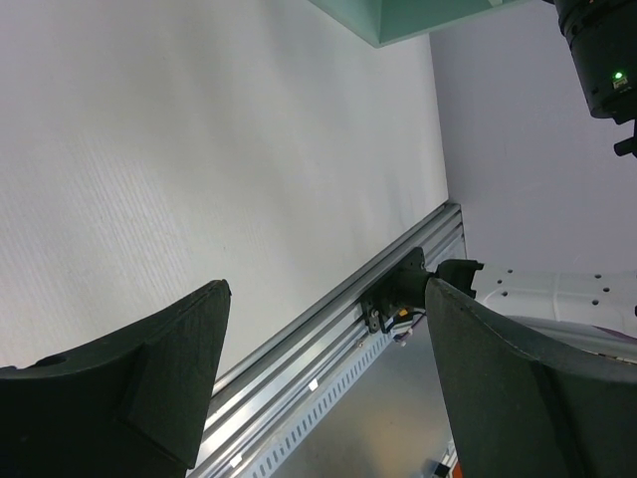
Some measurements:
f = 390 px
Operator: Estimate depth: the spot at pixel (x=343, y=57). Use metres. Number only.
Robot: 0.538
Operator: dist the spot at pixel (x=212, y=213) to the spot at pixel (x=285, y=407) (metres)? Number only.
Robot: 0.263
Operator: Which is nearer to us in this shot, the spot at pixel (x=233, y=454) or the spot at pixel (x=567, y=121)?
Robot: spot at pixel (x=233, y=454)
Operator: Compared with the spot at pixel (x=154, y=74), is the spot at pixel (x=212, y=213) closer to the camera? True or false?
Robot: False
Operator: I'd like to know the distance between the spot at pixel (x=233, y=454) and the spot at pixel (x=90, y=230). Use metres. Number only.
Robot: 0.287
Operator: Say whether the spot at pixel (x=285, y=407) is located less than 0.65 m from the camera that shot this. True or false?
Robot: True
